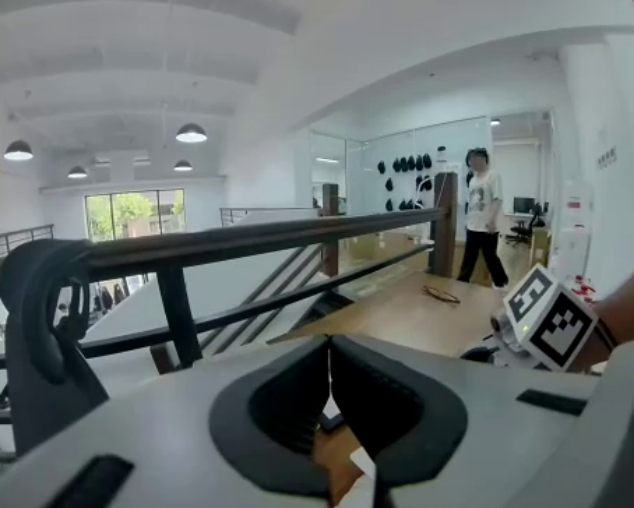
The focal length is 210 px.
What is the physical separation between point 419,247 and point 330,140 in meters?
3.503

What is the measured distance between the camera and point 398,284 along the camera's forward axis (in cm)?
81.0

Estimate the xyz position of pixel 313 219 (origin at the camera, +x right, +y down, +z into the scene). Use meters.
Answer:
(-0.011, -0.106, 0.647)

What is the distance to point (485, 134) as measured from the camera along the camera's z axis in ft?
7.257

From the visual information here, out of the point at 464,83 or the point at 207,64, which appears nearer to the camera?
the point at 464,83

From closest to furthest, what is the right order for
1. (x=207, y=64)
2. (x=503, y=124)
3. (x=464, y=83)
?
(x=464, y=83), (x=207, y=64), (x=503, y=124)

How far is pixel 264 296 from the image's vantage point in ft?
7.023

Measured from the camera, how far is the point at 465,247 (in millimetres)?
2390

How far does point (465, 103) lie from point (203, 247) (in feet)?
12.212

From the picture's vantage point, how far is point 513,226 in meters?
4.374

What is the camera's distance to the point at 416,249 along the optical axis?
113.0 cm

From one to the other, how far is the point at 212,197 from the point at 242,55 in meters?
3.712

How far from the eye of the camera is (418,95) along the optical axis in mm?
2626

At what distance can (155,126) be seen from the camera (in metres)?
3.843

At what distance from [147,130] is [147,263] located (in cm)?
583.9

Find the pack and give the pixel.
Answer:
[356,507]

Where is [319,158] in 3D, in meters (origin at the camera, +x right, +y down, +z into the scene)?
(0.033, -1.913, 3.949)

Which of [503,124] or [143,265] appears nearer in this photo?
[143,265]
